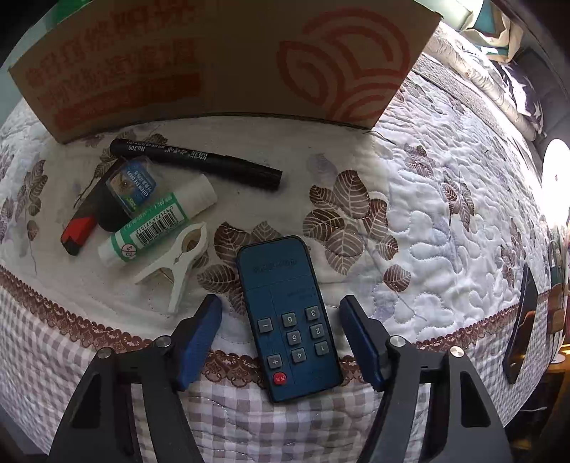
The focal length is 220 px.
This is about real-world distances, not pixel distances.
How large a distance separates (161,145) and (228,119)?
5.5 cm

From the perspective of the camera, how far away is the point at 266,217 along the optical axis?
128mm

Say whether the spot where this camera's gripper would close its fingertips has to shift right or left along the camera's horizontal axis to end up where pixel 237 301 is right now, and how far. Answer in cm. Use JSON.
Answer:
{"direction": "left", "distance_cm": 2.2}

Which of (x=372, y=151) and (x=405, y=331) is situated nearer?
(x=405, y=331)

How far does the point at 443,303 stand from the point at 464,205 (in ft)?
0.355

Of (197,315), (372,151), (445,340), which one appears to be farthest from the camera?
(372,151)

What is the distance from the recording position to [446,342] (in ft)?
0.371

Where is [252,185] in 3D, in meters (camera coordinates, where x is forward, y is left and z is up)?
(0.132, 0.016, 0.035)

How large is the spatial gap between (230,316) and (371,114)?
0.179 meters

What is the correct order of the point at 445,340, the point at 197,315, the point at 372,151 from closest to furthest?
the point at 197,315 < the point at 445,340 < the point at 372,151

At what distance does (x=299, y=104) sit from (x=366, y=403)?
0.206m

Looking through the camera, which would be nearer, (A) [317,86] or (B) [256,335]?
(B) [256,335]

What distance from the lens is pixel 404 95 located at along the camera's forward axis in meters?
0.202

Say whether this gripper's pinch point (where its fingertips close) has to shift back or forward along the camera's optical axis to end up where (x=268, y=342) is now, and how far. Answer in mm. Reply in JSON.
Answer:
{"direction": "back", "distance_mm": 30}

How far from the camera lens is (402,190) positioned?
14.9 centimetres

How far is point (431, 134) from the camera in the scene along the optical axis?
7.25 inches

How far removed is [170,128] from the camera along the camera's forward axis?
13.8 cm

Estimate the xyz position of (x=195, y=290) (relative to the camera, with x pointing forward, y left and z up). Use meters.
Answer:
(0.111, 0.045, -0.026)

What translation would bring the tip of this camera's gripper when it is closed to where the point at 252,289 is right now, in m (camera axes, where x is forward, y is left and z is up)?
(-0.021, 0.013, 0.011)

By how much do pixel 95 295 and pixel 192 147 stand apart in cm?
11.9

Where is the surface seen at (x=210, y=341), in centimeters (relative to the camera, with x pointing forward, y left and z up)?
(9.3, 3.2, -4.7)

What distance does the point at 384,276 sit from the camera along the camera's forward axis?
5.02 inches

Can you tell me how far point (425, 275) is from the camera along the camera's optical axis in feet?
0.431

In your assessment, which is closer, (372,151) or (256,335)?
(256,335)

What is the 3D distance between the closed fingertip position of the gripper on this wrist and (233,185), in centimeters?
7.5

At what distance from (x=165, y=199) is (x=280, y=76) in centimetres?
10.7

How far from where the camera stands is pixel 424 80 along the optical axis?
0.784 feet
